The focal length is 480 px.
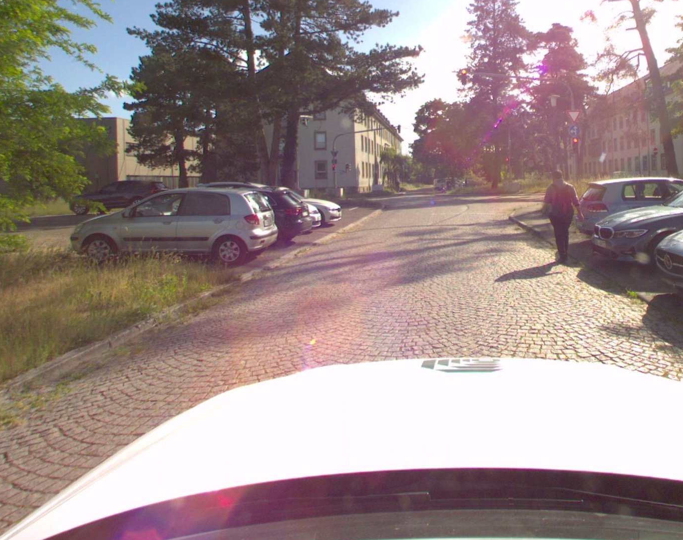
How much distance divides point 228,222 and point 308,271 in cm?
228

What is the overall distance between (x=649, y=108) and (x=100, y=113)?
24.0 m

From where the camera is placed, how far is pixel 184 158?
53743mm

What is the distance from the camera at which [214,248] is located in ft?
34.4

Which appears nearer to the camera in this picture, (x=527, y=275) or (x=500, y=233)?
(x=527, y=275)

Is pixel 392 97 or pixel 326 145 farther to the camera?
pixel 326 145

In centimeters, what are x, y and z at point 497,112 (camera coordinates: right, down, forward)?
(1744, -1723, 5062)

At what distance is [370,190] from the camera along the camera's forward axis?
64108mm

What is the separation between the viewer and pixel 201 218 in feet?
33.8

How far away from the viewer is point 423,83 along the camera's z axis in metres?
28.2

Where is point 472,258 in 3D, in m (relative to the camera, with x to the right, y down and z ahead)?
(2.48, -0.16, 9.00)

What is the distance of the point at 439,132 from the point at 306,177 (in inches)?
737

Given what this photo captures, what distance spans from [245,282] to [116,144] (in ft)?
12.7

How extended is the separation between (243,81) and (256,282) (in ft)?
72.5

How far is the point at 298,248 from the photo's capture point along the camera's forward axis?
12.7 meters

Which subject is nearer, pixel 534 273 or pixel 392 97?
pixel 534 273

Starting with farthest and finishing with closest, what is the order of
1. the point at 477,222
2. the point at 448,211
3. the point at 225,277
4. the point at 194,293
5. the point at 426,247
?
the point at 448,211
the point at 477,222
the point at 426,247
the point at 225,277
the point at 194,293

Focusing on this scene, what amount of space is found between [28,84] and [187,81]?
16.8m

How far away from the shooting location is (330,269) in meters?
9.01

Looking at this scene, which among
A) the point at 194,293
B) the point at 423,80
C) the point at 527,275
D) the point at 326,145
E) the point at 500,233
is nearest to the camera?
the point at 527,275

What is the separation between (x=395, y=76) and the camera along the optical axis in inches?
1049

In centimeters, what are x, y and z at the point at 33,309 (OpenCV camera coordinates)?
(-340, 36, 674)

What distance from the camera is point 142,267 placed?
7.60 m
